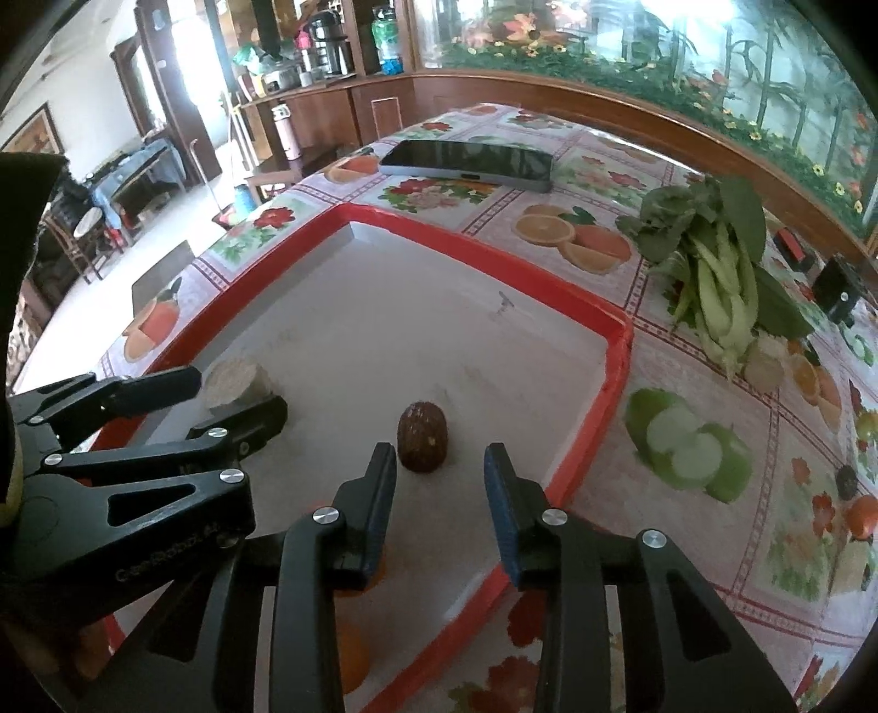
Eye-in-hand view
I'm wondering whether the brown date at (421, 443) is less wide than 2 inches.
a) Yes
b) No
a) Yes

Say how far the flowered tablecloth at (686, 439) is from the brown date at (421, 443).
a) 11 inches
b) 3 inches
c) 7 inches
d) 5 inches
d) 5 inches

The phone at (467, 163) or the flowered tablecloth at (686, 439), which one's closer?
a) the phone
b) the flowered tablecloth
b) the flowered tablecloth

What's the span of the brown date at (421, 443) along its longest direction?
1 inch

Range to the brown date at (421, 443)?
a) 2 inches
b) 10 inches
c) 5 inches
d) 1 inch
c) 5 inches

